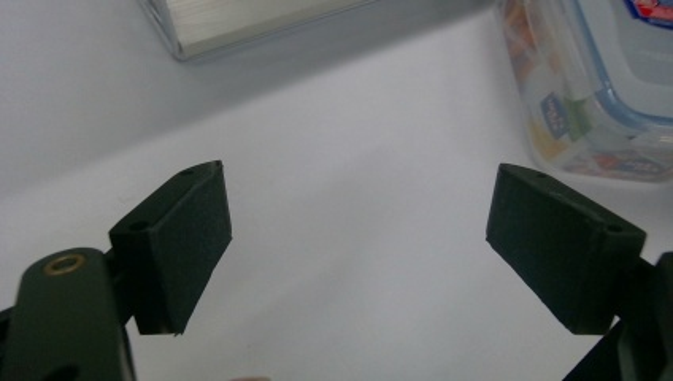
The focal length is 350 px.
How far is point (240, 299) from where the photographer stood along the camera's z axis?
16.9cm

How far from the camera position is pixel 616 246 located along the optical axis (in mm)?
71

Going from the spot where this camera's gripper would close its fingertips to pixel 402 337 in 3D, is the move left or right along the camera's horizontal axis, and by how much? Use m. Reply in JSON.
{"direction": "right", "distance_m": 0.028}

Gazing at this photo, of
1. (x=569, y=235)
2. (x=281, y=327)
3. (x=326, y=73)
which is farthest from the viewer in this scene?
(x=326, y=73)

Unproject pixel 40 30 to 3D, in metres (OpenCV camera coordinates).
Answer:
(-0.188, -0.101, 0.217)

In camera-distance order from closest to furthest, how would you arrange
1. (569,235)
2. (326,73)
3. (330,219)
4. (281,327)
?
(569,235)
(281,327)
(330,219)
(326,73)

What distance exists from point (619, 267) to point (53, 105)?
26.4cm

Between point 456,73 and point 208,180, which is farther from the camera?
point 456,73

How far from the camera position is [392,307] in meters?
0.180

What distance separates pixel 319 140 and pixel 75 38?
170 mm

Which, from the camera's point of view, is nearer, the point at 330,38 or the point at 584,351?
the point at 584,351

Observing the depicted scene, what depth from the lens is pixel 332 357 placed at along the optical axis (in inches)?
6.46

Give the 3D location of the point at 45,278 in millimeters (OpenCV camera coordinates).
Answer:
(-54, 16, 63)

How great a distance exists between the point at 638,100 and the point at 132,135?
276mm

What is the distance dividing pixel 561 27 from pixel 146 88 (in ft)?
0.840

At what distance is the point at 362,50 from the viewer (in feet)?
0.857

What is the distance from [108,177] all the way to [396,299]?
0.167m

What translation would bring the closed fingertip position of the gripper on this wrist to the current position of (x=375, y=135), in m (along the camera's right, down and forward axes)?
(0.021, -0.032, 0.120)

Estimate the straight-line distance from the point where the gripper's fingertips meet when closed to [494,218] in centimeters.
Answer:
4.7

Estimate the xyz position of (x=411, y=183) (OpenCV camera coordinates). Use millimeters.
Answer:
(47, -5, 216)

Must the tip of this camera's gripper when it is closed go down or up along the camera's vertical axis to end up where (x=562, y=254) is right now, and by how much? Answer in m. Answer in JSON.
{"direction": "down", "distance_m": 0.020}

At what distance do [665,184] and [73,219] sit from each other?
38.4cm

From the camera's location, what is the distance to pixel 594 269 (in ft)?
0.242

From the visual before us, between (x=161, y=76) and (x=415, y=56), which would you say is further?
(x=415, y=56)

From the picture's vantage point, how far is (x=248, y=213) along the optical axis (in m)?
0.189

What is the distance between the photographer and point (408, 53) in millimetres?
269

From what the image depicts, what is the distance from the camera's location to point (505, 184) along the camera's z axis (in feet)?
0.329
